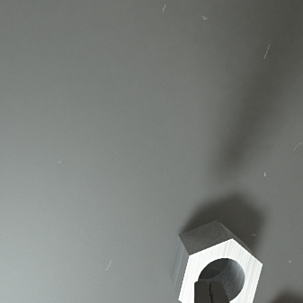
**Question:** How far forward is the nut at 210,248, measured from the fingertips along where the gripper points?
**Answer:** 0.022 meters

